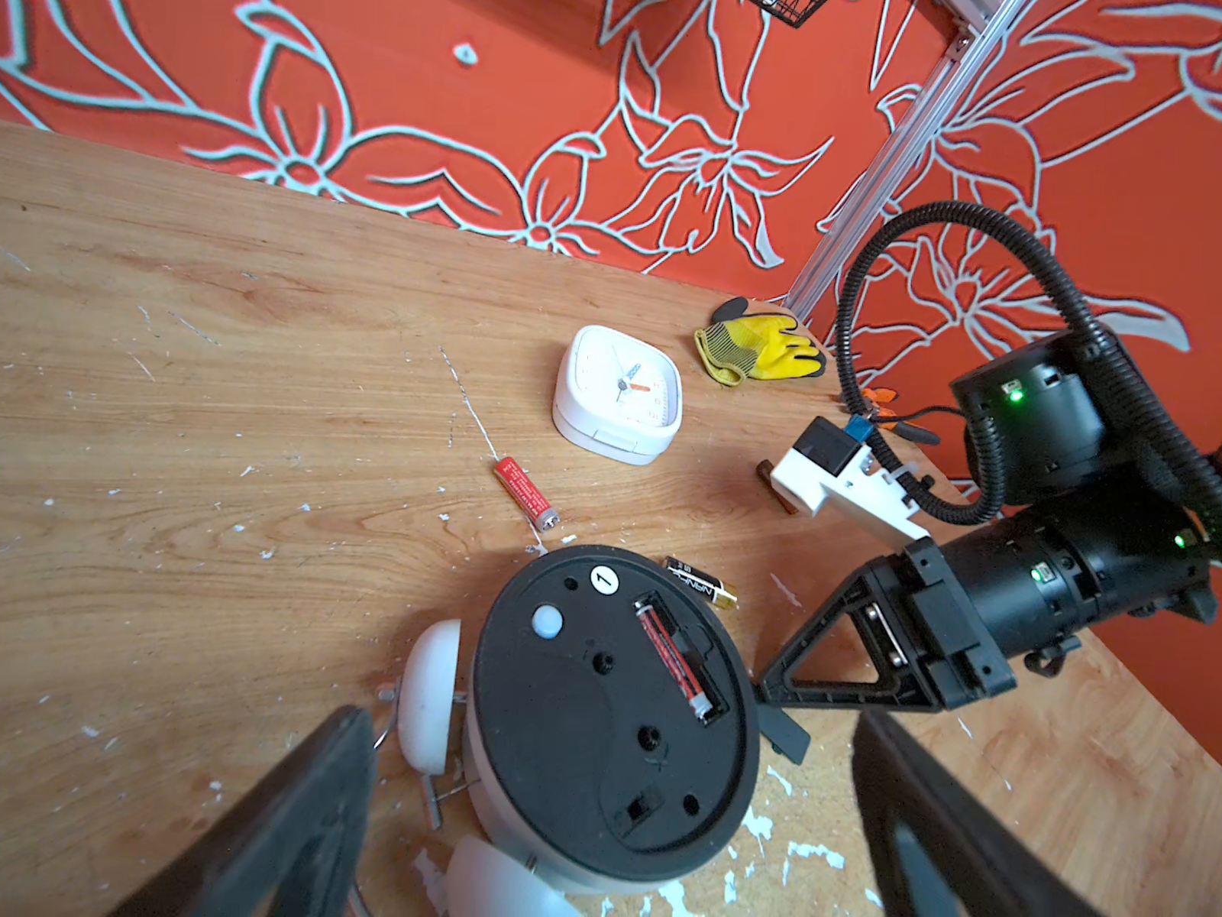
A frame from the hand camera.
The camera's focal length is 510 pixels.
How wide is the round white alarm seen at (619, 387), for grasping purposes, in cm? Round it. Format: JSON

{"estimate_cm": 9}

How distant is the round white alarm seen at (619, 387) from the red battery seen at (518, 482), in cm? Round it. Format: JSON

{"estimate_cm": 12}

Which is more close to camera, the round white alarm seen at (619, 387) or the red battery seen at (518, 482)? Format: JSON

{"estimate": "red battery"}

